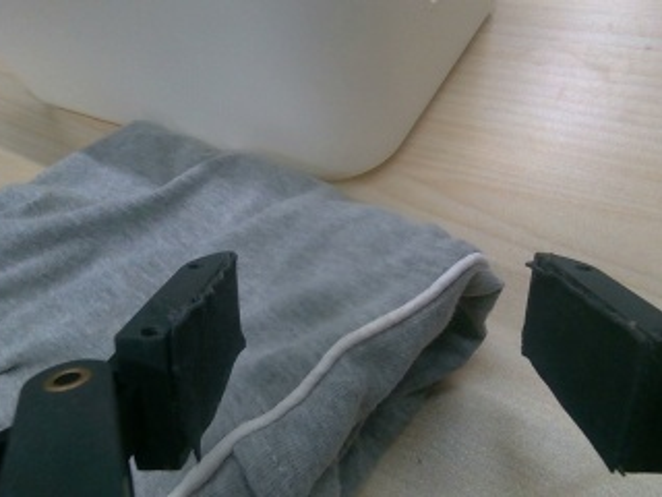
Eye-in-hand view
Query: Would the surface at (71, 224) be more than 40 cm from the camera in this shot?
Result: No.
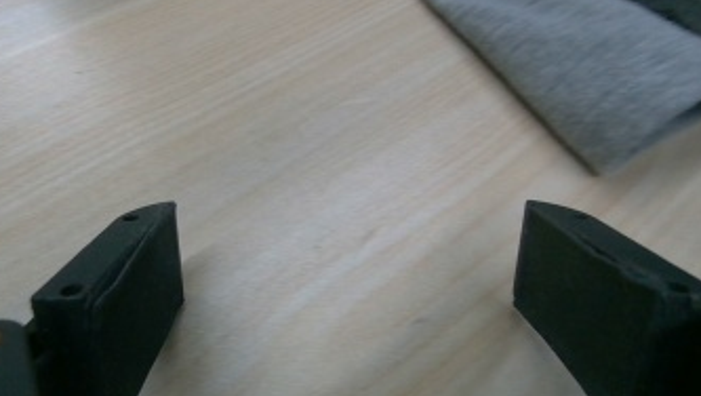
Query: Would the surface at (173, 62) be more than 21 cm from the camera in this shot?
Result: No.
